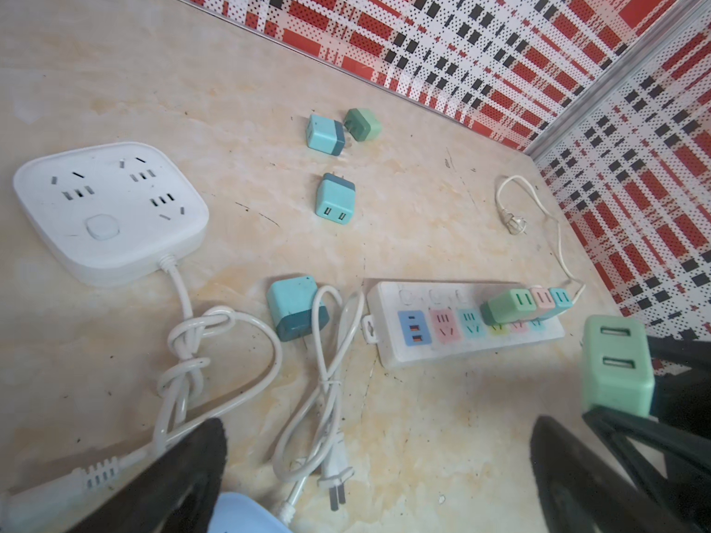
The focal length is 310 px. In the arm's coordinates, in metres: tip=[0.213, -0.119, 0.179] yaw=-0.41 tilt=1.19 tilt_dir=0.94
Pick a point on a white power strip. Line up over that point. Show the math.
White power strip: pixel (425, 323)
Spot straight below the gripper: (254, 486)
Offset right in the picture ~ 0.136 m
Offset up in the picture ~ 0.131 m
Picture right, in the arm's axes = (cos(yaw), sin(yaw)) = (cos(-0.41), sin(-0.41)) = (0.917, -0.399)
Picture up, in the arm's axes = (-sin(yaw), cos(yaw)) = (0.399, 0.917)
Move = offset right * picture right + offset up * picture up = 0.136 * (0.917, -0.399) + 0.131 * (0.399, 0.917) = (0.177, 0.066) m
Target = tip + move = (0.213, -0.119) + (0.177, 0.066) = (0.390, -0.053) m
Distance to move = sqrt(0.177**2 + 0.066**2) = 0.189 m
Lined up to begin with (within 0.02 m)? 0.189 >= 0.02, so no
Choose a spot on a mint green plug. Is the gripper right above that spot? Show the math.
Mint green plug: pixel (617, 368)
Spot straight below the gripper: (254, 486)
Offset right in the picture ~ 0.120 m
Offset up in the picture ~ 0.033 m
Picture right, in the arm's axes = (cos(yaw), sin(yaw)) = (cos(-0.41), sin(-0.41)) = (0.917, -0.399)
Picture up, in the arm's axes = (-sin(yaw), cos(yaw)) = (0.399, 0.917)
Move = offset right * picture right + offset up * picture up = 0.120 * (0.917, -0.399) + 0.033 * (0.399, 0.917) = (0.123, -0.018) m
Target = tip + move = (0.213, -0.119) + (0.123, -0.018) = (0.336, -0.137) m
Distance to move = sqrt(0.123**2 + (-0.018)**2) = 0.124 m
Lined up (within 0.02 m)? 0.124 >= 0.02, so no
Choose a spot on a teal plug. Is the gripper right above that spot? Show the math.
Teal plug: pixel (335, 194)
Spot straight below the gripper: (254, 486)
Offset right in the picture ~ 0.025 m
Offset up in the picture ~ 0.258 m
Picture right, in the arm's axes = (cos(yaw), sin(yaw)) = (cos(-0.41), sin(-0.41)) = (0.917, -0.399)
Picture up, in the arm's axes = (-sin(yaw), cos(yaw)) = (0.399, 0.917)
Move = offset right * picture right + offset up * picture up = 0.025 * (0.917, -0.399) + 0.258 * (0.399, 0.917) = (0.126, 0.227) m
Target = tip + move = (0.213, -0.119) + (0.126, 0.227) = (0.339, 0.108) m
Distance to move = sqrt(0.126**2 + 0.227**2) = 0.260 m
Lined up (within 0.02 m)? 0.260 >= 0.02, so no
